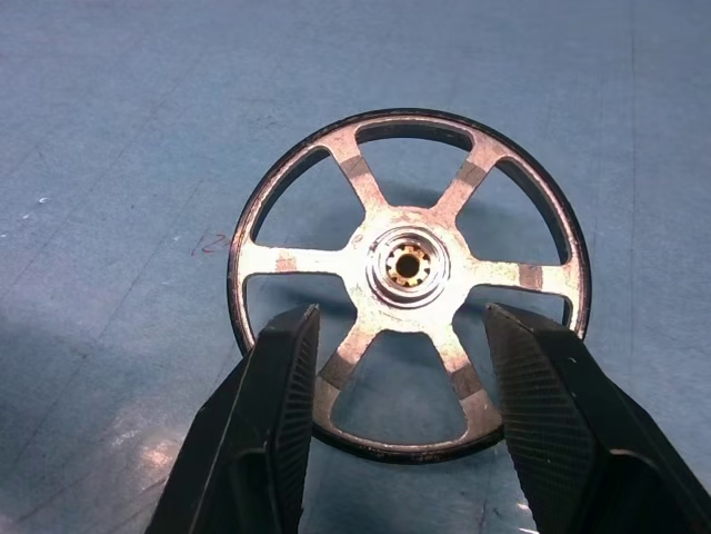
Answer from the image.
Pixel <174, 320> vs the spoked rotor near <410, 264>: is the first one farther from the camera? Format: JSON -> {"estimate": true}
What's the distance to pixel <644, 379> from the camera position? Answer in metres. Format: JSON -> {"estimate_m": 0.13}
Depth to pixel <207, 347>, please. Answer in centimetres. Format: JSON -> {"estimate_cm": 13}
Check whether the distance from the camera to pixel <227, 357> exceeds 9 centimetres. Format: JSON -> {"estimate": true}
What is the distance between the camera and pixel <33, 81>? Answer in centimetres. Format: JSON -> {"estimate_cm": 20}
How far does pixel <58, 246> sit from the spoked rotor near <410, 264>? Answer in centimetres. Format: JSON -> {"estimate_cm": 13}
